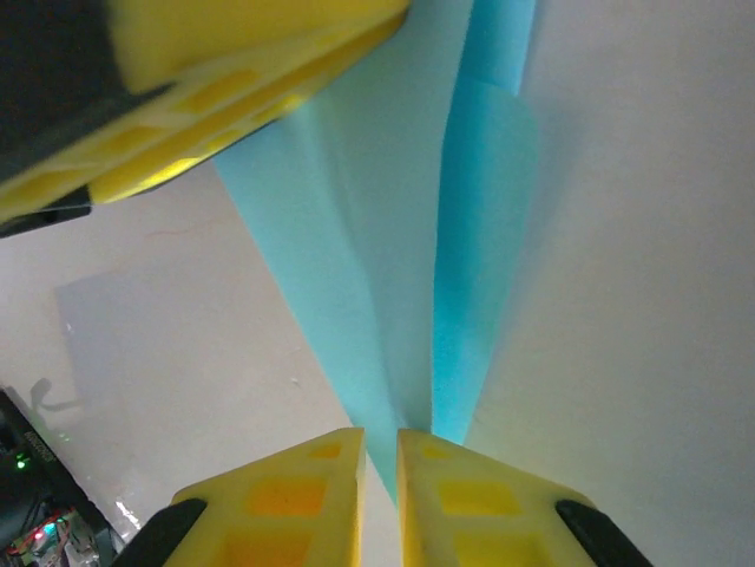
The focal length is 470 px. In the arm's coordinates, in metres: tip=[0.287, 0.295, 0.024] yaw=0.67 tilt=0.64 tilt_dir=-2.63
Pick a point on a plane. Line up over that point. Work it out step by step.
Plane: at (388, 236)
Spot straight below the gripper: (410, 423)
Gap right in the picture: about -0.006 m
Gap up in the picture: about 0.041 m
Picture right, in the arm's axes = (cos(yaw), sin(yaw)) = (cos(0.67), sin(0.67)) = (0.784, 0.621)
Picture up, in the arm's axes = (-sin(yaw), cos(yaw)) = (-0.621, 0.784)
Move = gap right * picture right + gap up * picture up = -0.006 * (0.784, 0.621) + 0.041 * (-0.621, 0.784) = (-0.030, 0.028) m
Target = tip + move = (0.287, 0.295) + (-0.030, 0.028) = (0.257, 0.323) m
Distance to move = sqrt((-0.030)^2 + 0.028^2) = 0.041 m
Lined up before moving (within 0.02 m)? 0.041 >= 0.02, so no
